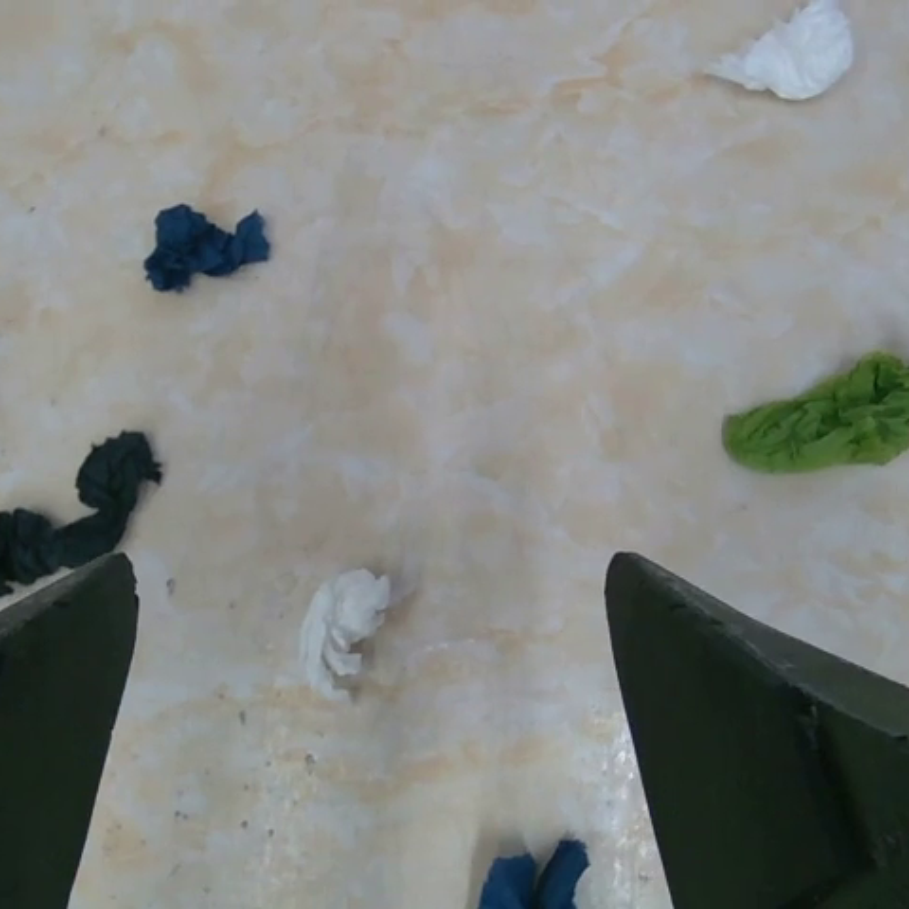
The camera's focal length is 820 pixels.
are the fingers sitting to the right of the green scrap at (868,408)? Yes or no?
Answer: No.
When the green scrap at (868,408) is moved to the white scrap at (343,627), does it go right or left in the photo?
Answer: Left.
To put the green scrap at (868,408) at the white scrap at (343,627), which way in the frame must it move? Answer with up or down.
Answer: Down.
Is 6 cm of forward travel too little to carry the fingertips to the point where they line up with the green scrap at (868,408)? Yes or no?
Answer: Yes.
